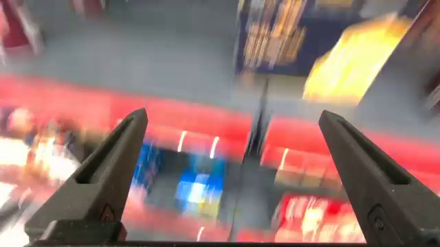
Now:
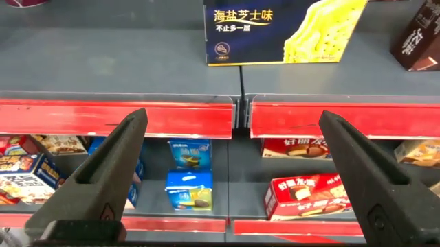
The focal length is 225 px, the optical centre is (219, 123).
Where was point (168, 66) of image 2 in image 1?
[197, 77]
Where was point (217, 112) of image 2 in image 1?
[237, 125]
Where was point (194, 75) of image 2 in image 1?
[220, 88]
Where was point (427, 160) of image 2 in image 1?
out of view
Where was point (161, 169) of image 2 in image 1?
[175, 172]
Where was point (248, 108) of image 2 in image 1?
[267, 126]
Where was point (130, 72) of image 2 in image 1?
[162, 78]
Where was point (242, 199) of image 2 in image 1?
[249, 213]
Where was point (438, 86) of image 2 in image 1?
out of view
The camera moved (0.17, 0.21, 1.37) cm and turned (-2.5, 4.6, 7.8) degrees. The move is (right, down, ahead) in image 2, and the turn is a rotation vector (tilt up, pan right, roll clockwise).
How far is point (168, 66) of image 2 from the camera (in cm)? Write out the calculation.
In image 1: (197, 77)
Lens distortion: small
Without the rotation = (197, 77) rotated by (2.5, -4.6, -7.8) degrees = (171, 71)
Shift in y = 71 - 66 = 5 px, too small to triangulate
Estimated depth ~ 26.5 cm
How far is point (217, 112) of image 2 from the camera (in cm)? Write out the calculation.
In image 1: (237, 125)
Lens distortion: small
Without the rotation = (237, 125) rotated by (2.5, -4.6, -7.8) degrees = (218, 114)
Shift in y = 114 - 112 = 2 px, too small to triangulate
Estimated depth ~ 23.0 cm
